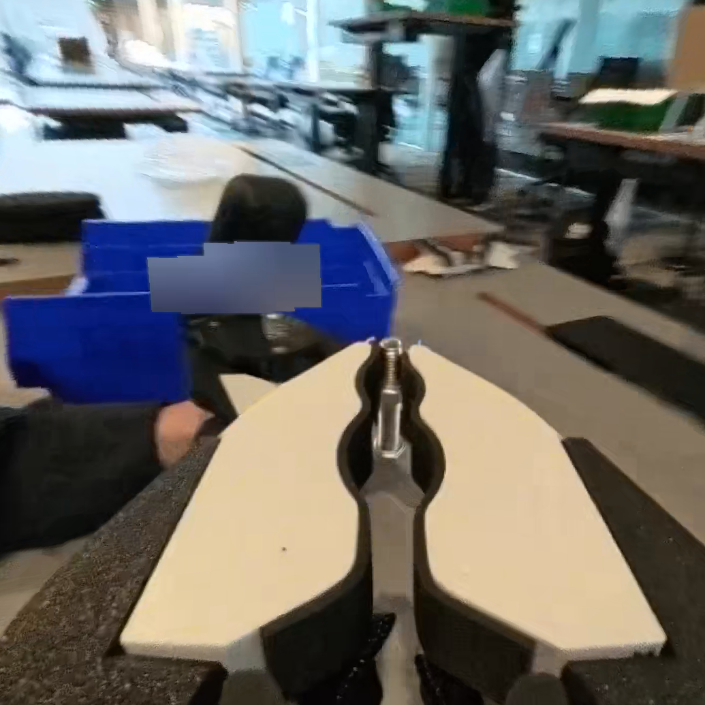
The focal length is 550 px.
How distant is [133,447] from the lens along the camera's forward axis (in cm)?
32.6

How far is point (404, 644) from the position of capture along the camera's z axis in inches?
10.50

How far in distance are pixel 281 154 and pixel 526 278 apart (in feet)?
3.315

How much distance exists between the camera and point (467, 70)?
3401mm

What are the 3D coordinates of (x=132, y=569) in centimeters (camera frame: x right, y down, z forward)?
(-2.8, 2.8, 7.2)

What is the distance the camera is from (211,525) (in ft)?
0.255

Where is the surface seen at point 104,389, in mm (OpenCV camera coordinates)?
(-192, 32, 445)

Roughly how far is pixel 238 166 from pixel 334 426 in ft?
4.537

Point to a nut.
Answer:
[387, 441]

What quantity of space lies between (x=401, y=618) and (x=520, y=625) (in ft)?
0.806

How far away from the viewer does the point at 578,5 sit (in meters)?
4.799

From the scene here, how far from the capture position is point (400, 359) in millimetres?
130

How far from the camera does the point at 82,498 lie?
1.054 feet

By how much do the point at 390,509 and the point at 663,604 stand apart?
30.3cm

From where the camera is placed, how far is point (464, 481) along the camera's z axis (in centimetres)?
8.3
